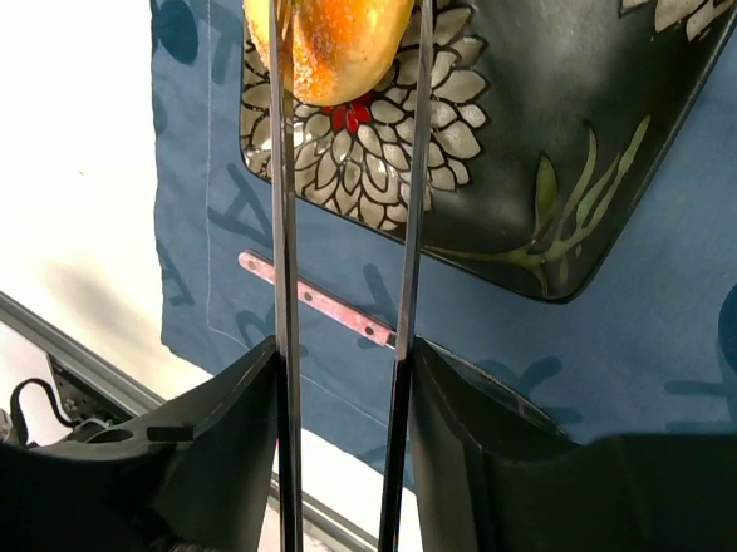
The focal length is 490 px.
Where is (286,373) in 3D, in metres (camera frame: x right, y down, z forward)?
(-0.023, 0.027, 0.135)

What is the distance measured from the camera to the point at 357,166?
0.255 m

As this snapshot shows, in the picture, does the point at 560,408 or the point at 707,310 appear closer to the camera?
the point at 707,310

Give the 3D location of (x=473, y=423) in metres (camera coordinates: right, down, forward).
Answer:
(0.018, 0.025, 0.082)

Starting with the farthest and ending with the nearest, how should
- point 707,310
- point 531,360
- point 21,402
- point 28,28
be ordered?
1. point 21,402
2. point 28,28
3. point 531,360
4. point 707,310

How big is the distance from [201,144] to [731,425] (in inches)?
12.85

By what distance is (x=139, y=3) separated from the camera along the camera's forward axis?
0.297 meters

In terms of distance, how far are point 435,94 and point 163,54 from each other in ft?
0.588

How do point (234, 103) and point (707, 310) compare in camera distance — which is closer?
point (707, 310)

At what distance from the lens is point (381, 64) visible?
19.7 centimetres

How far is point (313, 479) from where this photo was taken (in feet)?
1.346

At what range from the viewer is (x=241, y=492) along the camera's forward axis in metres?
0.097

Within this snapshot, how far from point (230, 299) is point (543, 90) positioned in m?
0.252

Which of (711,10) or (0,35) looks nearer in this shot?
(711,10)

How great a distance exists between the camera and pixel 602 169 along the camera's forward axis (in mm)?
195

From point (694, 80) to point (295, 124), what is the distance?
0.579 ft

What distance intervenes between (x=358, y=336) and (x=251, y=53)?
173 millimetres

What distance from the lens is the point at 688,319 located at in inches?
8.48

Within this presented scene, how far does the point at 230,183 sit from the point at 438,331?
0.526 ft

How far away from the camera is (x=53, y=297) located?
0.509m

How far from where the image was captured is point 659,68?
0.174m

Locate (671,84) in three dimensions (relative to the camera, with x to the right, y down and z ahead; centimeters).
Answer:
(10.5, -6.7, 17.2)

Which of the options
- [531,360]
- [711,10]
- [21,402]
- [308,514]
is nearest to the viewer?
[711,10]
